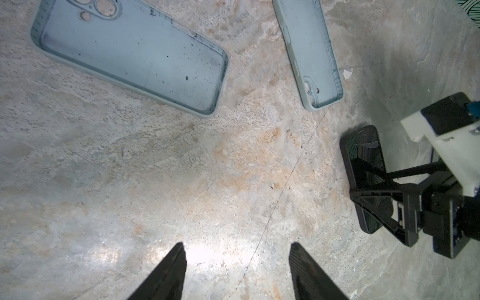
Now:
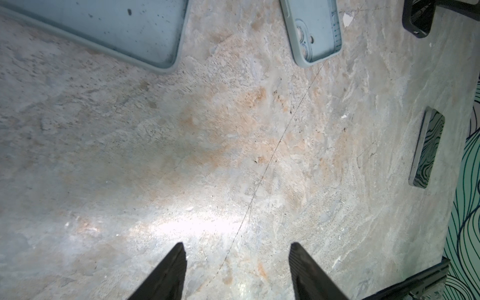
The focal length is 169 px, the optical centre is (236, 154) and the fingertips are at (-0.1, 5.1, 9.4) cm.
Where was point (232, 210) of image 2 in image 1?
[251, 229]
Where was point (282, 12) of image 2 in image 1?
[293, 72]
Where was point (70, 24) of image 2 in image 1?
[150, 87]
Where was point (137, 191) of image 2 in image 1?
[178, 205]
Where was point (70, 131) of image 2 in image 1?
[139, 157]
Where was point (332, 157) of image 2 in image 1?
[341, 188]
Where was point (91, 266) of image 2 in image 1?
[138, 266]
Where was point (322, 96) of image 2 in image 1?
[328, 134]
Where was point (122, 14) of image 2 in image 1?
[182, 79]
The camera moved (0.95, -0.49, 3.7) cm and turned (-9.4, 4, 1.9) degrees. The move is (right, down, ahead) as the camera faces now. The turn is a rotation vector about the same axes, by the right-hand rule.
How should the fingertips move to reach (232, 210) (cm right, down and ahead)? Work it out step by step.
Same point in image 1: (251, 229)
Lens distortion: small, but non-square pixels can throw off triangulation
Depth by eye ≈ 17.1 cm
Right of the camera ≈ -0.4 cm
Down from the camera ≈ 5.3 cm
From the fingertips = (right, down, depth) - fingertips = (-0.4, 5.3, 17.1) - (-0.1, 5.1, 9.4) = (-0.3, 0.2, 7.7) cm
Between the fingers? no
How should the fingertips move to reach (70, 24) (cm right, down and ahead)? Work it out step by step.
Same point in image 1: (150, 87)
Lens distortion: small
Without the rotation = (150, 87) rotated by (9.4, -4, -1.9) degrees = (123, 52)
Disparity in x = 123 - 70 = 53 px
Pixels from centre = 123 - 236 = -113 px
Depth = (focal length · move right - pixels from centre · move ahead) / disparity = (169 · 0.95 - (-113) · 3.7) / 53 = (160.55 - (-418.1)) / 53 = 578.65 / 53 = 10.9 cm
Right of the camera ≈ -10.7 cm
Down from the camera ≈ -7.9 cm
From the fingertips = (right, down, depth) - fingertips = (-10.7, -7.9, 10.9) - (-0.1, 5.1, 9.4) = (-10.6, -13.0, 1.5) cm
Between the fingers? no
